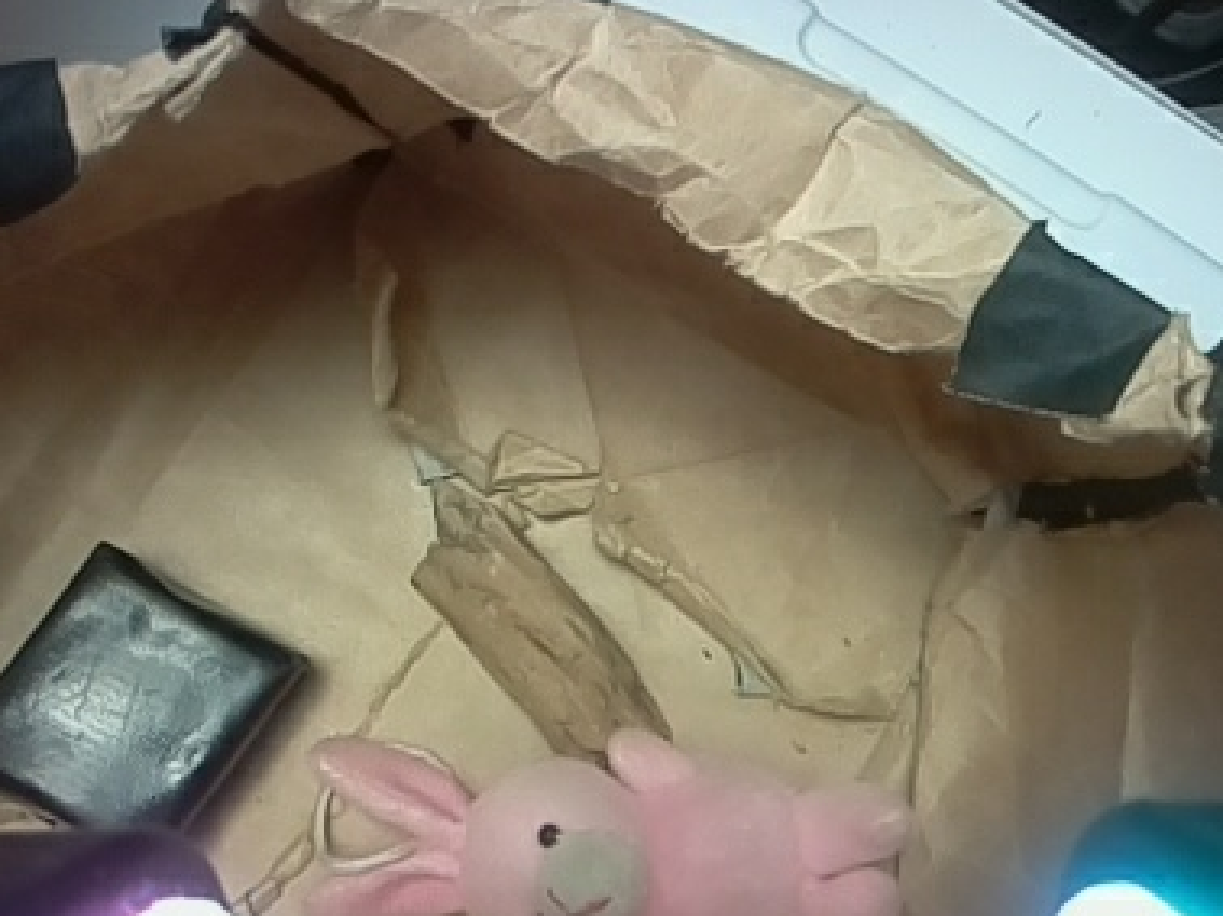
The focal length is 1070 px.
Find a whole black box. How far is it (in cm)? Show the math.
Location: (134, 681)
Endpoints: (26, 637), (226, 786)
Size in the image = √((226 - 26)² + (786 - 637)²) = 249 px
Real size ≈ 4.4 cm
Depth = focal length · real size / size in the image = 1070 · 4.4 / 249 = 18.9 cm
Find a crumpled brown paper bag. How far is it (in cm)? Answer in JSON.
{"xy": [706, 173], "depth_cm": 12.9}
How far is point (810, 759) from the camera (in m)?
0.220
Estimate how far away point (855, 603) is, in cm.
22.6
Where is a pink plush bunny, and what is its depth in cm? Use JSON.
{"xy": [626, 869], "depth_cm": 18.4}
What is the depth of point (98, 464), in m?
0.209
